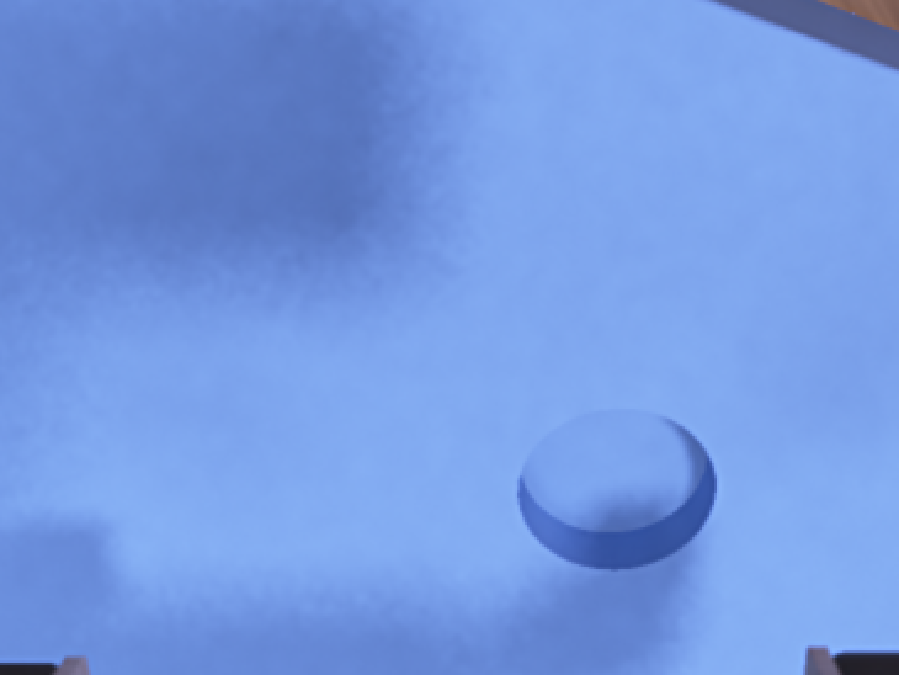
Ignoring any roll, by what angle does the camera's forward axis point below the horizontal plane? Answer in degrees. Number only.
62

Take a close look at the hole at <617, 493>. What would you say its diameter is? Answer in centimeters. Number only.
3.3

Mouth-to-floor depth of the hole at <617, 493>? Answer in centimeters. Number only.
1.0

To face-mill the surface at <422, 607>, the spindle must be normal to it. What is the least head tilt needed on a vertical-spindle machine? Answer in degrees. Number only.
0

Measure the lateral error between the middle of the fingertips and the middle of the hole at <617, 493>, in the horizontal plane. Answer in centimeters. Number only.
2.6

